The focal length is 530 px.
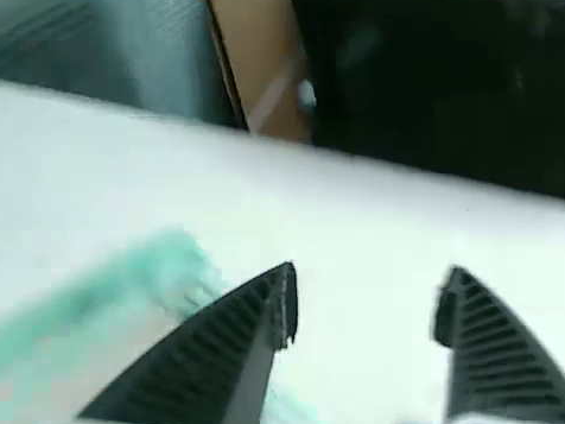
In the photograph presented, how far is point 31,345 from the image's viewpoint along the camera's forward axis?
16.06 inches

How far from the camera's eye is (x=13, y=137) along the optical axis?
594 mm

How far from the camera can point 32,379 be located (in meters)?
0.388

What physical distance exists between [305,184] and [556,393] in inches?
16.84

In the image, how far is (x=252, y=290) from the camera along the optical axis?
0.123 meters

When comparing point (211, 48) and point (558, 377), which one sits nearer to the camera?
point (558, 377)

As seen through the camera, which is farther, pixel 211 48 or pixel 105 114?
pixel 211 48

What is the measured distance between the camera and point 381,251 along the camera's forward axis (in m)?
0.443

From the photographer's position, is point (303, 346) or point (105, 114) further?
point (105, 114)

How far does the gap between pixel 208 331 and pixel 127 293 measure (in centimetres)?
34.5

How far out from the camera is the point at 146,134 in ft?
1.917

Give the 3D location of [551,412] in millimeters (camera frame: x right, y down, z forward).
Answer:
(42, 32, 82)

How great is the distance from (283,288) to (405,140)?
1.691 feet

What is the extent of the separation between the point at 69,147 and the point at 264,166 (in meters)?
0.206

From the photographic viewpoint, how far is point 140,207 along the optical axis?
0.504m

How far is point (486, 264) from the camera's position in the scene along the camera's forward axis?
0.424 m

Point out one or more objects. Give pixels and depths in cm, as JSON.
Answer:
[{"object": "dark chair", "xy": [471, 61], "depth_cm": 46.1}]

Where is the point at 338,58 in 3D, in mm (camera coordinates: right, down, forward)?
(61, -166, 570)
